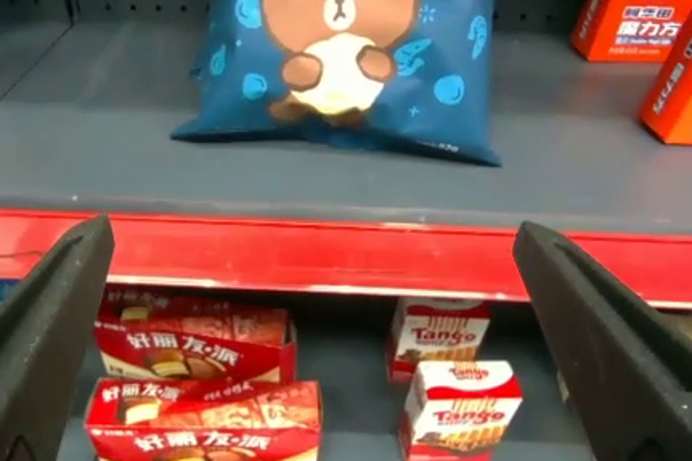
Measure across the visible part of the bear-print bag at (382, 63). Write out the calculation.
Physical size ≈ 17.6 cm
Edges: (195, 63), (488, 63)
Size in the image = 488 - 195 = 293 px
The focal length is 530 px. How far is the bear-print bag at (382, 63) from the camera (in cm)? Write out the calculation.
Distance = focal length * physical size / size in the image = 530 * 17.6 / 293 = 31.8 cm
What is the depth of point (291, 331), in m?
0.631
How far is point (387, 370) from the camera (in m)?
0.699
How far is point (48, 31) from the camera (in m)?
0.512
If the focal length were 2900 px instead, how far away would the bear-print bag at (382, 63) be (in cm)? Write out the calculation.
Distance = focal length * physical size / size in the image = 2900 * 17.6 / 293 = 174.2 cm
